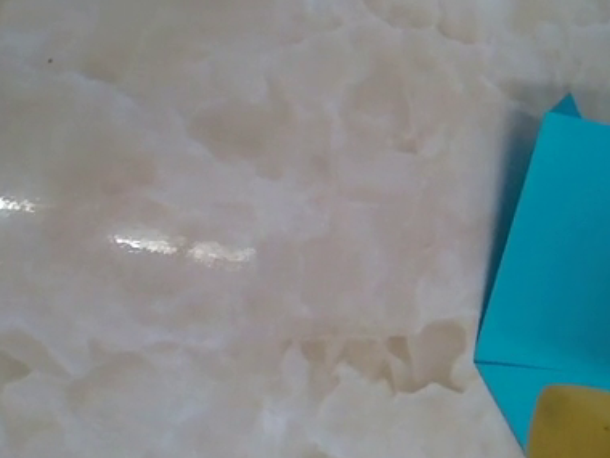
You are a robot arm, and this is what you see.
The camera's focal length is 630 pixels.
From the camera's point of view, is point 567,354 or point 134,455 farther away? -> point 567,354
Is the paper at 605,257 farther from the camera than point 145,161? Yes or no? -> Yes.
how far away is point 244,79 from the camera in this shot -> It's about 7.2 in away.
How far off is point 153,380 from whoever took this picture? -> It's roughly 7.1 in from the lens.
What is the true 3D distance from point 134,455 to the paper at 605,257? -> Roughly 8.0 in.
Report the depth value at point 548,420. -> I'd say 3.8 in.
